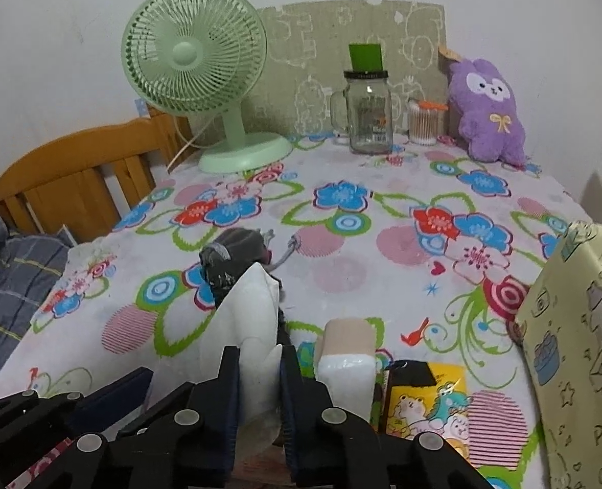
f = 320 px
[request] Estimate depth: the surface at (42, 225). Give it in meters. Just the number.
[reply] 0.822
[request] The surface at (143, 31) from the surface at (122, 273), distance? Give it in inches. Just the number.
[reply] 13.5
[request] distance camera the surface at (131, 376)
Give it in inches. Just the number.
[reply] 5.2
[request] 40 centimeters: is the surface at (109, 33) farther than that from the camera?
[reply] yes
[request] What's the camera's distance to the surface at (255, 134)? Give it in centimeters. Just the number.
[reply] 60.2
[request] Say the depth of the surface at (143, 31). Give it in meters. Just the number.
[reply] 0.332
